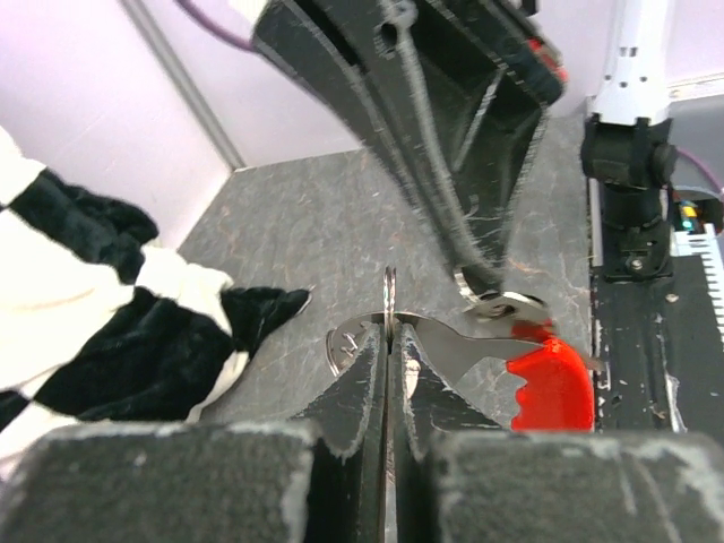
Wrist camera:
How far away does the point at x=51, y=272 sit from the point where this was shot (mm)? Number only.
499
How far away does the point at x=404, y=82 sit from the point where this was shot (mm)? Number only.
146
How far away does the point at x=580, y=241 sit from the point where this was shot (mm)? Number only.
582
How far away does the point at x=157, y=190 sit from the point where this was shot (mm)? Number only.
934
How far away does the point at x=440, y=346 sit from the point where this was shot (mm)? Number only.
152
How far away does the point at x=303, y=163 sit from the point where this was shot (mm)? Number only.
983
